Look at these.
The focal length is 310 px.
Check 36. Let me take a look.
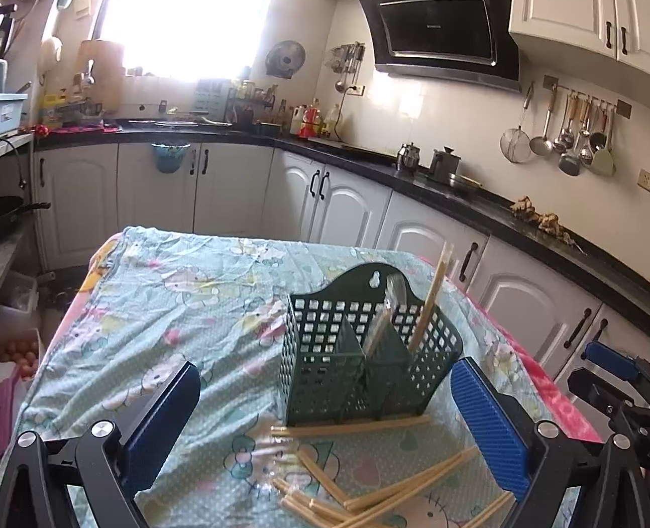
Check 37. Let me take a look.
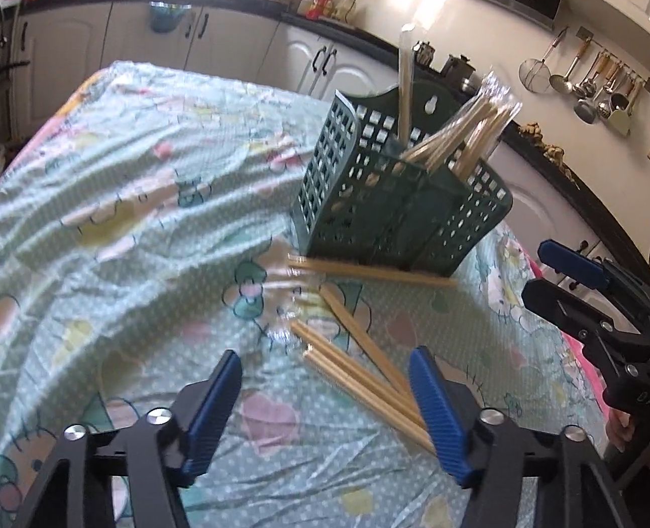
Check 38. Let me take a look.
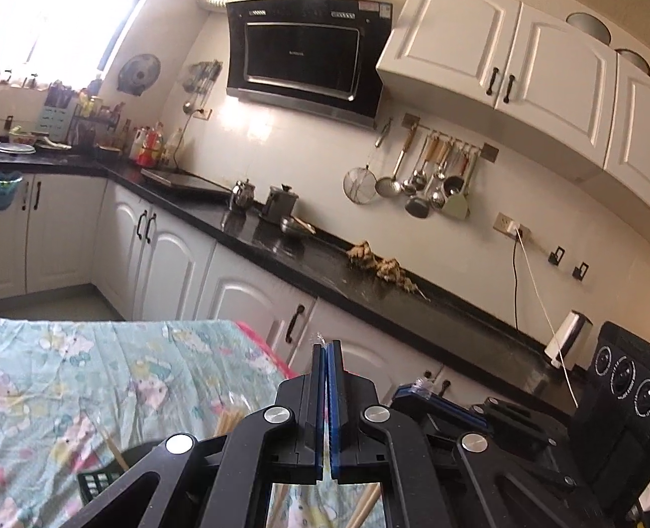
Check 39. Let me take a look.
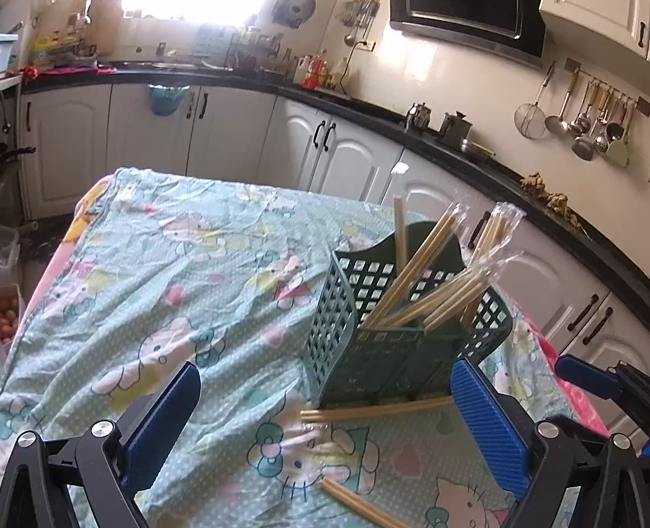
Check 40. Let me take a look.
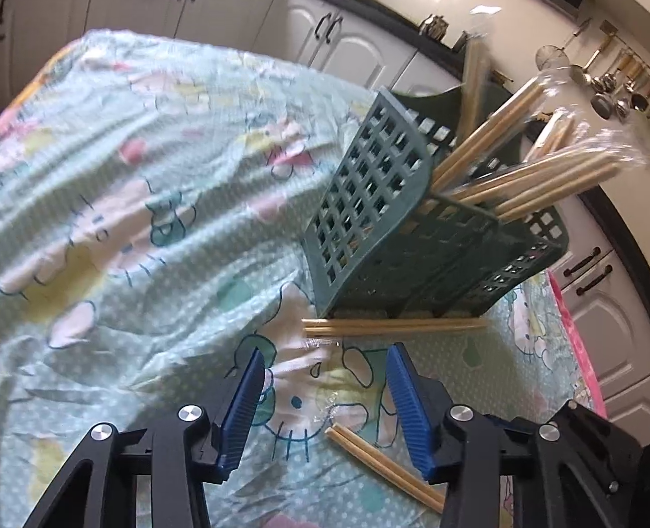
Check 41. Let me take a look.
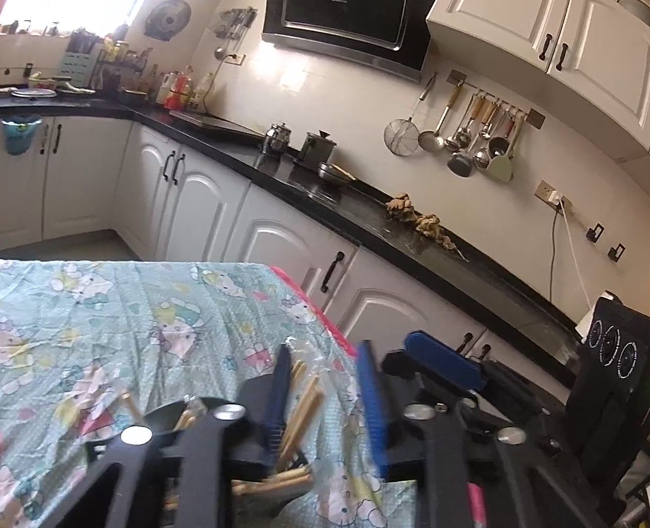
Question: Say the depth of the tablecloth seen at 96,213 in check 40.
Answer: 15.5cm

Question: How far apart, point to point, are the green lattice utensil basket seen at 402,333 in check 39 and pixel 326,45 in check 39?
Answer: 224.2cm

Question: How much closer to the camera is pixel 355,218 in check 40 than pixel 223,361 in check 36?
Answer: 18.3cm

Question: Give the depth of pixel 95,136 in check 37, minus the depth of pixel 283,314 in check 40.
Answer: 8.0cm

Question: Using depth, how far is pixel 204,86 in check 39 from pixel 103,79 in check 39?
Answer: 47.4cm

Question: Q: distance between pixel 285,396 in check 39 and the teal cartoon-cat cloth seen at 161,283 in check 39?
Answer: 18.8cm

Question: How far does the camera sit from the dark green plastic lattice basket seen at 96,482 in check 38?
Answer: 17.9cm

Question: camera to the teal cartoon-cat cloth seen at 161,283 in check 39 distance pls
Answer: 31.4cm

